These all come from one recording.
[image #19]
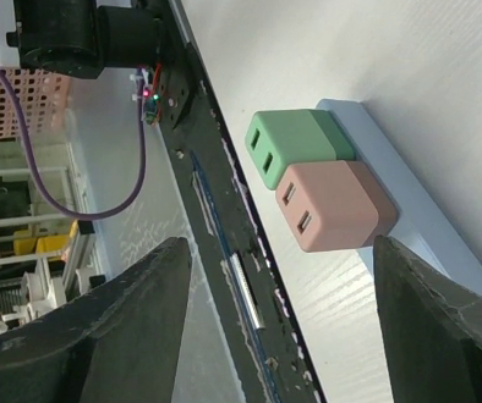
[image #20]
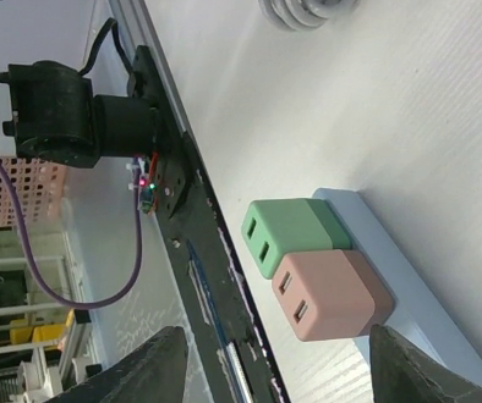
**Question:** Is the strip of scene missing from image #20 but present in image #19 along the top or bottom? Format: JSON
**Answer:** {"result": "bottom"}

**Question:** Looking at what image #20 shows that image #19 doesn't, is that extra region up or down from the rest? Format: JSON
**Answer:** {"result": "up"}

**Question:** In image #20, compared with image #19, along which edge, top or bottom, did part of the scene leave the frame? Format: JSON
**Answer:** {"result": "bottom"}

